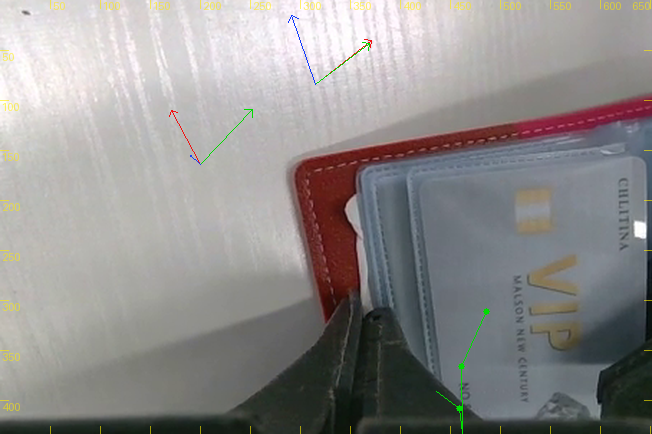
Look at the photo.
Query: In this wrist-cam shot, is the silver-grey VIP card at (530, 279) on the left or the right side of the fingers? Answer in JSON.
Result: {"value": "right"}
